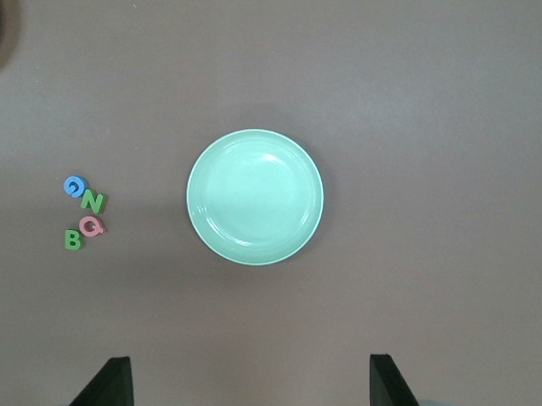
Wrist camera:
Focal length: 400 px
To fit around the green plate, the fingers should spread 19.8 centimetres.
